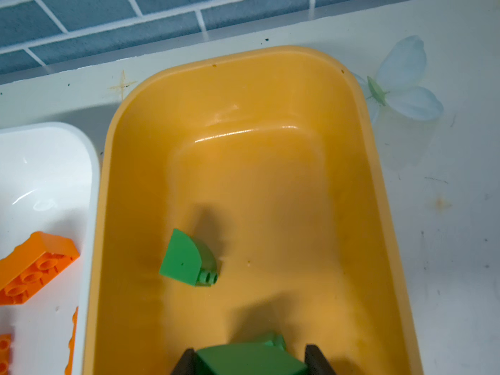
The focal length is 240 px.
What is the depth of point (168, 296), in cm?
18.9
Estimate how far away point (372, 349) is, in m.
0.144
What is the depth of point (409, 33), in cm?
22.1
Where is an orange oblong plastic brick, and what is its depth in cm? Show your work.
Position in the image: (44, 255)
Edges: (9, 254), (39, 289)
Size in the image = sqrt((39 - 9)^2 + (289 - 254)^2) = 46 px
True size: about 3.7 cm
Distance = focal length * true size / size in the image = 240 * 3.7 / 46 = 19.3 cm
